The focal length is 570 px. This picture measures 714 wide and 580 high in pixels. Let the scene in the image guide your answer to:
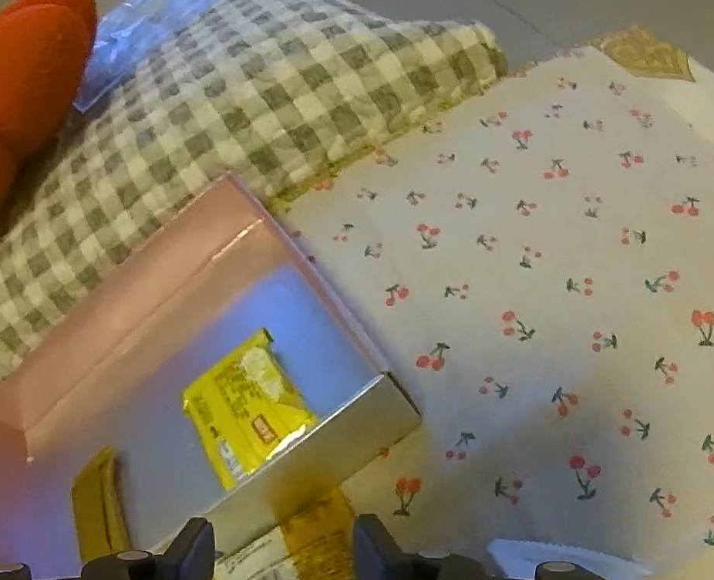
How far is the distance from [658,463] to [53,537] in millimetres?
344

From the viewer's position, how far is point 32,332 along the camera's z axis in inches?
15.84

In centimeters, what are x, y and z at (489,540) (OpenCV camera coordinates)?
(5.5, 9.6, 20.8)

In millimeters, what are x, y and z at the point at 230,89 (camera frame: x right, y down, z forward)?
(-84, -144, 384)

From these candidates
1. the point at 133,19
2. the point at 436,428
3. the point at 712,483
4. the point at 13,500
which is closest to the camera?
the point at 712,483

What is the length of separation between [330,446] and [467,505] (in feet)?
0.20

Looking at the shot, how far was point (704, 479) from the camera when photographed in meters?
0.19

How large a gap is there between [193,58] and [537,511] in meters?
0.40

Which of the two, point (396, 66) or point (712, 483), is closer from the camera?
point (712, 483)

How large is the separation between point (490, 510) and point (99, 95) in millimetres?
490

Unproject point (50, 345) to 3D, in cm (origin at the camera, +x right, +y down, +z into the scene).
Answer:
(-20.9, 3.3, 35.3)

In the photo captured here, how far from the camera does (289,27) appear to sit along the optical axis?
1.318ft

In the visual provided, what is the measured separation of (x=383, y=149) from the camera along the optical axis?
37.7 cm

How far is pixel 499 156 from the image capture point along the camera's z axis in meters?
0.33

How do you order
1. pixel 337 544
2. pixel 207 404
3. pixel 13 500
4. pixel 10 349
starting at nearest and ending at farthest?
pixel 337 544, pixel 207 404, pixel 13 500, pixel 10 349

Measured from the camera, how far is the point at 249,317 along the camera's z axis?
33.7cm

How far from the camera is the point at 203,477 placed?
284 mm

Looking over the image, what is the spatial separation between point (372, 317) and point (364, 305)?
10 mm

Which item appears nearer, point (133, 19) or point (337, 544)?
point (337, 544)

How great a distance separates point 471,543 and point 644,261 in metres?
0.15

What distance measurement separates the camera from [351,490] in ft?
0.81

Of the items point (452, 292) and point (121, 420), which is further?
point (121, 420)

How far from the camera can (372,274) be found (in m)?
0.32
